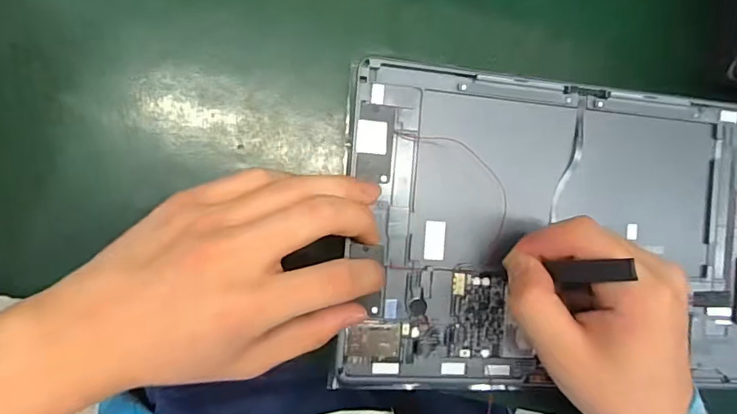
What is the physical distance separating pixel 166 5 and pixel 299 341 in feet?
0.62

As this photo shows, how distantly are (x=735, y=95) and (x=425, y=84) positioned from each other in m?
0.19

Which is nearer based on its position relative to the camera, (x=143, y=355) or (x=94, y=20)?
(x=143, y=355)

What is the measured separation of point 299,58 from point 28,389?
197 millimetres

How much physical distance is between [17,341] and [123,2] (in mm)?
173

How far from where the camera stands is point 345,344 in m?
0.26

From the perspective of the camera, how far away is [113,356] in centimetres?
20.5

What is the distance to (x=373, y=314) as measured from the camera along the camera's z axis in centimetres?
25.9

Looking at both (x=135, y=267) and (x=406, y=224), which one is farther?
(x=406, y=224)

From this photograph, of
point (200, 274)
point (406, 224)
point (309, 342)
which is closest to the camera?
point (200, 274)

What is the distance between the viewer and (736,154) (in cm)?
28.6

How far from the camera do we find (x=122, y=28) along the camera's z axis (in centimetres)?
26.9

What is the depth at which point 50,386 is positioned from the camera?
205 mm

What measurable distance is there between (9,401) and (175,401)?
0.22 m

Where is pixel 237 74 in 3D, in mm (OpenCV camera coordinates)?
(-71, -72, 274)

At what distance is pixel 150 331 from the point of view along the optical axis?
0.665ft

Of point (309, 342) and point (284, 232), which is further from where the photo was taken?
point (309, 342)

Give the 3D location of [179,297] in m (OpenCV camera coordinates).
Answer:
(-0.074, 0.036, 0.200)

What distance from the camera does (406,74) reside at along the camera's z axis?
26.3cm

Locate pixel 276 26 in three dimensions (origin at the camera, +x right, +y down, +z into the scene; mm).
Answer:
(-50, -99, 276)

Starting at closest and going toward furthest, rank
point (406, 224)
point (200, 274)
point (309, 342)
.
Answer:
point (200, 274) → point (309, 342) → point (406, 224)

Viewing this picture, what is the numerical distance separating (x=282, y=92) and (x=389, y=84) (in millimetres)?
61

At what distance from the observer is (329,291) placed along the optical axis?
21.5cm
